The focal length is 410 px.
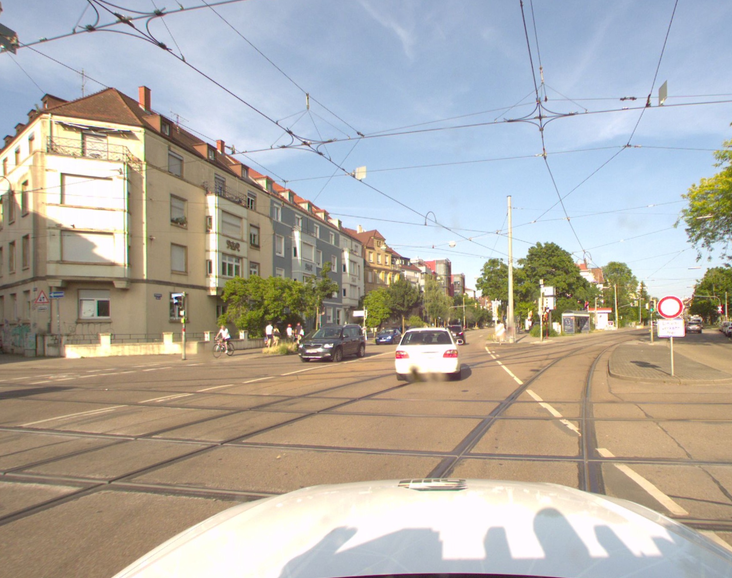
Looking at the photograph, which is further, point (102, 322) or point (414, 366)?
point (102, 322)

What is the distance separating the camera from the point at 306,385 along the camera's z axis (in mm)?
11179

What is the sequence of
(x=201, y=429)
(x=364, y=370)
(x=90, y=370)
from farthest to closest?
(x=90, y=370)
(x=364, y=370)
(x=201, y=429)

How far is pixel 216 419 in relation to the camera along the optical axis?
7197 millimetres

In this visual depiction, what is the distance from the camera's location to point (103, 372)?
55.1 ft

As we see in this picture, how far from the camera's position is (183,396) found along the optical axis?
10012 millimetres

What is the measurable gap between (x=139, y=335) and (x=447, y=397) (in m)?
25.4

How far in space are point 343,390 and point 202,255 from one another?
86.8 feet

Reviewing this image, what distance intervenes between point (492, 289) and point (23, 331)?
4523 centimetres

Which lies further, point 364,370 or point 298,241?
point 298,241

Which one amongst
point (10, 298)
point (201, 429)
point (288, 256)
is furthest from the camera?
point (288, 256)

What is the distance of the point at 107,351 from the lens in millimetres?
23855

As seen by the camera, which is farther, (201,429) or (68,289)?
(68,289)

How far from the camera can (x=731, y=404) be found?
667 cm

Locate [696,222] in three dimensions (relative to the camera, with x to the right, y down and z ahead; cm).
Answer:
(2516, -508, 2849)

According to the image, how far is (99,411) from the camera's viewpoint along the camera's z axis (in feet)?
27.9

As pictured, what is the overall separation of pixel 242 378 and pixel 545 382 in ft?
30.2

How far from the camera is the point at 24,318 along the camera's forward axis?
29.6 m

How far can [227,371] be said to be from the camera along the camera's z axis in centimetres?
1556

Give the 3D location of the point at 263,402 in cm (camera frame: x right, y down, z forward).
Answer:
(-205, 234, 884)

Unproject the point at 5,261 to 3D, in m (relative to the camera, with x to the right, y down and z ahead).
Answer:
(-24.10, -1.65, 32.50)

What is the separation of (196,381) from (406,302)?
3828 cm

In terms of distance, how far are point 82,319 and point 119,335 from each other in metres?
2.20
